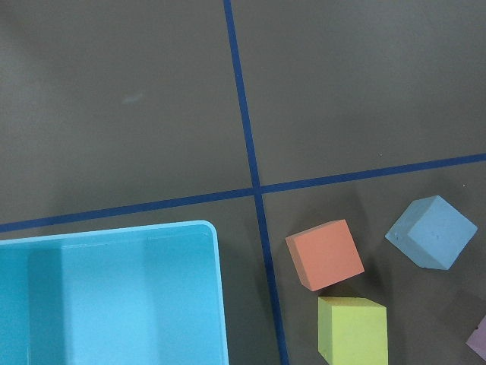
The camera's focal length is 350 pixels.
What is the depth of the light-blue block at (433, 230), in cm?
41.9
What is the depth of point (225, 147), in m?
0.455
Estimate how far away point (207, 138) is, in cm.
45.5
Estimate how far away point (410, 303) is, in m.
0.439
